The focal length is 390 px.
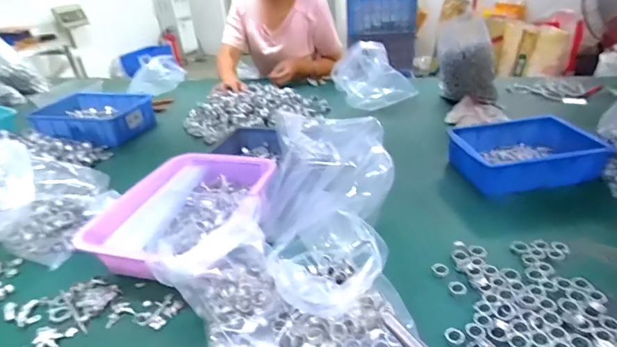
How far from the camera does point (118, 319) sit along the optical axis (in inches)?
20.57

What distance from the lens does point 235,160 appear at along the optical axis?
0.748 m

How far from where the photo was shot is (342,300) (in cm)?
47.1

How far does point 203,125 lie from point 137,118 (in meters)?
0.193

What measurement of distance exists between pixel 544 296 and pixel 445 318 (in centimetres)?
13.3

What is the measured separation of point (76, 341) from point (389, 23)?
102.21 inches

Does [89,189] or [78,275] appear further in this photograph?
[89,189]

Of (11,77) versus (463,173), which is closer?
(463,173)

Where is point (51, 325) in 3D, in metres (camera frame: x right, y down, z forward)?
(-0.338, 0.200, 0.513)

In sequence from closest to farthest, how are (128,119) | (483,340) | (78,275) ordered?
(483,340) → (78,275) → (128,119)

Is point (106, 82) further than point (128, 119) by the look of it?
Yes

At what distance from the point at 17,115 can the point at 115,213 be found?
0.748 metres

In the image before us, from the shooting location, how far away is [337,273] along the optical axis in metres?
0.509

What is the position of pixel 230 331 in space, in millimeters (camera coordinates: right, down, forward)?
(-93, 189, 466)

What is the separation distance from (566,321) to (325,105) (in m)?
0.824

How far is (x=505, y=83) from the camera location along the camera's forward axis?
114.0cm

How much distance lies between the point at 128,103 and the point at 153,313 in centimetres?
84.8

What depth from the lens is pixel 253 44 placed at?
1399mm

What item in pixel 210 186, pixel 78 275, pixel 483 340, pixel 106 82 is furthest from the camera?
pixel 106 82

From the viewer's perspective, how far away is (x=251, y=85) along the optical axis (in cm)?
135.7

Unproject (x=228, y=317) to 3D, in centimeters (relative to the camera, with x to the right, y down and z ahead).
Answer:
(-9.8, 17.6, 47.8)

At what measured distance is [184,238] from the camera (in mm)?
623

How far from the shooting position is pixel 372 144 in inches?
23.11
